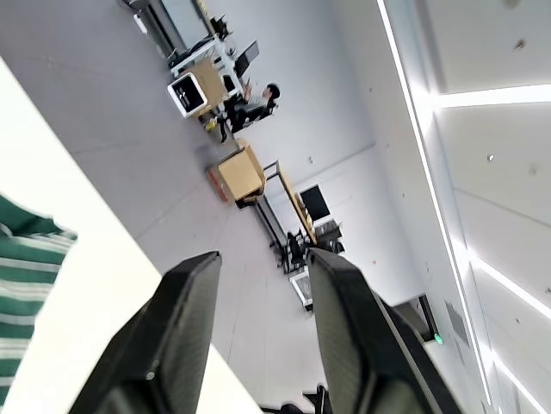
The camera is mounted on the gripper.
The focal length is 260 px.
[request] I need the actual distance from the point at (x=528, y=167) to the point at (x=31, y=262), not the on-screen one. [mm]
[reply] 3011 millimeters.
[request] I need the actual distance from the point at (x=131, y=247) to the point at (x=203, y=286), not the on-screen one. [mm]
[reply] 356 millimeters.
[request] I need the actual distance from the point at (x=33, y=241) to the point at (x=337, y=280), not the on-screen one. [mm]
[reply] 297 millimeters.
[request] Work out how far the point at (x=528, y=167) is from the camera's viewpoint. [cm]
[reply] 211.0 centimeters.
